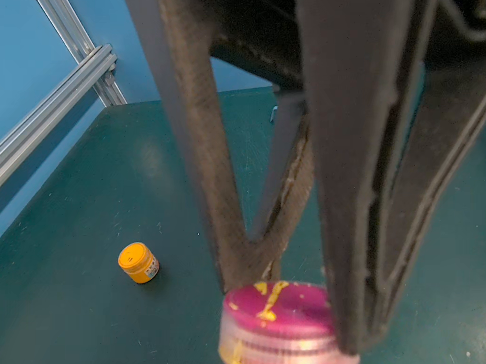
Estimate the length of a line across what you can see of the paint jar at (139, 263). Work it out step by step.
True span ≈ 4.4 cm
Opposite edges: (124, 248), (153, 277)
Span in pixels = √((153 - 124)² + (277 - 248)²) = 41 px
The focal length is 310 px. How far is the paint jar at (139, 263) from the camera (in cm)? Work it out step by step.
Distance = focal length × true span / span in pixels = 310 × 4.4 / 41 = 33.3 cm
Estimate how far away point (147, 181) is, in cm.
47.7
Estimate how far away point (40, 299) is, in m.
0.376
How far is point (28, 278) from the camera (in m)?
0.400
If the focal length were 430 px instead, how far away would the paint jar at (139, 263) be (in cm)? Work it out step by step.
Distance = focal length × true span / span in pixels = 430 × 4.4 / 41 = 46.1 cm
